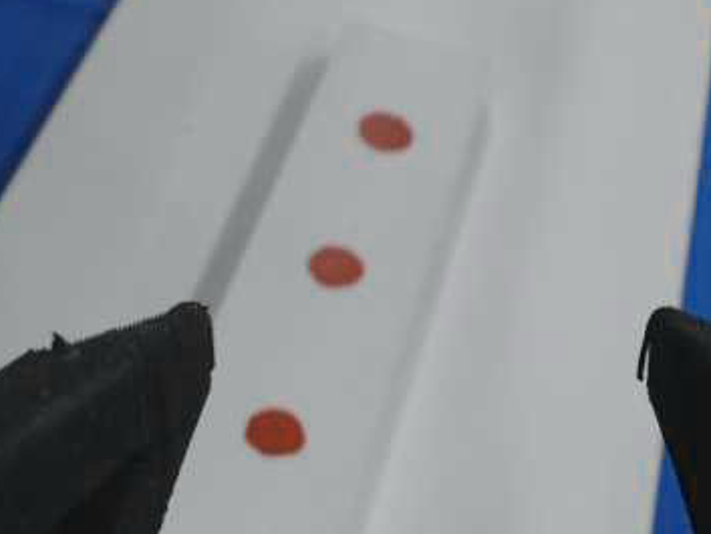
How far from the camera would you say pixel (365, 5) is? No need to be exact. ~492 millimetres
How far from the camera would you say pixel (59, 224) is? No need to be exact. ~410 millimetres
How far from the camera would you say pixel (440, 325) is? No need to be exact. ~401 millimetres
